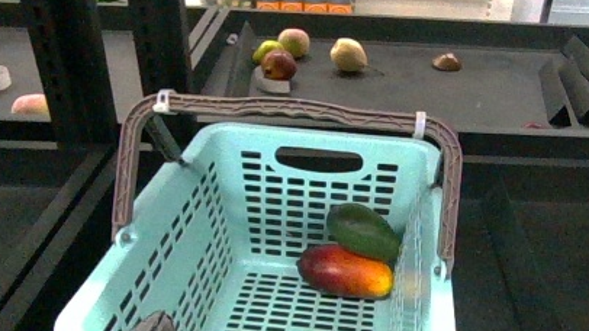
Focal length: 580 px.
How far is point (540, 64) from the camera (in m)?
1.579
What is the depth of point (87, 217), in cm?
74.2
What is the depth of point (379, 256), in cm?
70.1
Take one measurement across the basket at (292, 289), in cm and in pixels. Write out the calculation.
Physical span ≈ 28.8 cm
Edge pixels: (97, 266), (453, 309)
Span in the image = √((453 − 97)² + (309 − 266)²) = 359 px
